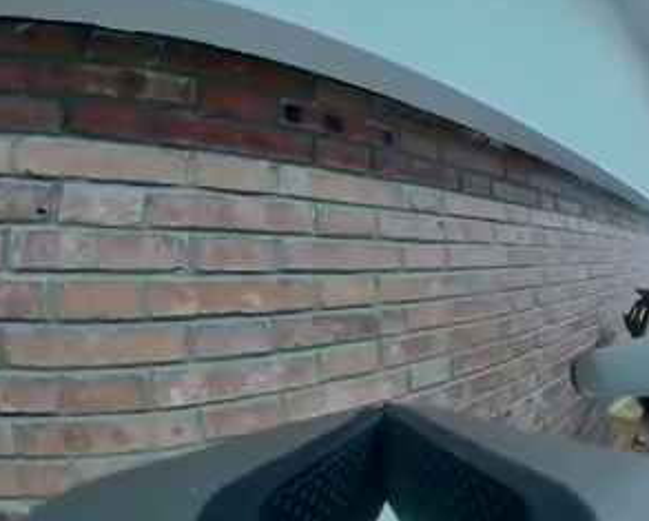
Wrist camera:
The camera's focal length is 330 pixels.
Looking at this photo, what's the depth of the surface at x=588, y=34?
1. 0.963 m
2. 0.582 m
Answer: 1
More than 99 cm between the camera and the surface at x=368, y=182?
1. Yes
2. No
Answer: 2
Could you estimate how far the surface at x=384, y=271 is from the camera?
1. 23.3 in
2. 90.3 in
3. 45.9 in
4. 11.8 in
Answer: 1
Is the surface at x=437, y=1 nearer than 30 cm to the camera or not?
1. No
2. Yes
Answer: 1
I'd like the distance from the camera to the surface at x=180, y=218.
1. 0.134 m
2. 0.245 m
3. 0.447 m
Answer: 3
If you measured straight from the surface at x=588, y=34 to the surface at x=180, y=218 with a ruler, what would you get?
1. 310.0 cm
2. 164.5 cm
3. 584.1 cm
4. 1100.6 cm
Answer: 2
